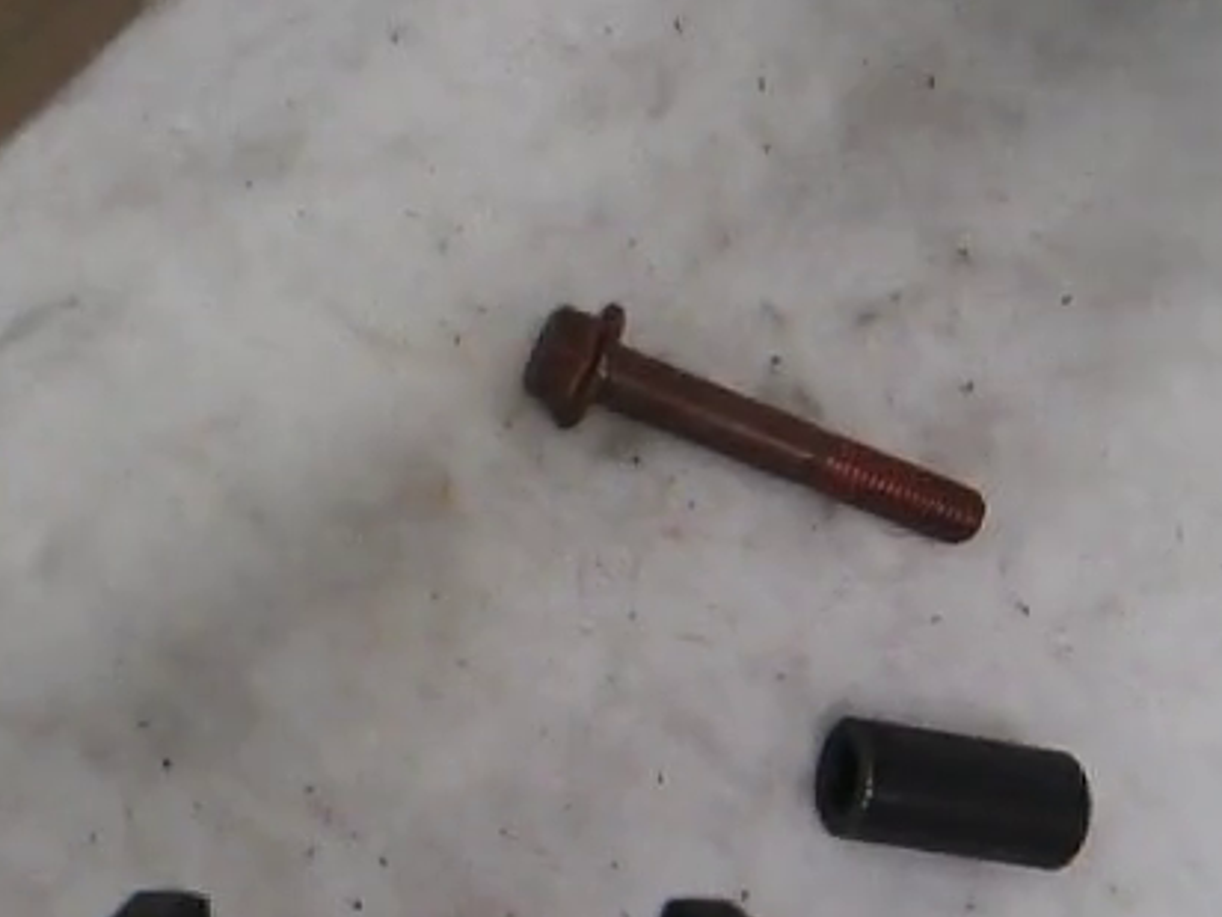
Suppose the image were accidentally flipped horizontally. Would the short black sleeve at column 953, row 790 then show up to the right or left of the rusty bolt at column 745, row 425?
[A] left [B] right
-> [A]
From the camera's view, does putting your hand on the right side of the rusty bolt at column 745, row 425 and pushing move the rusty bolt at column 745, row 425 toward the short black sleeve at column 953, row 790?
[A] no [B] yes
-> [A]
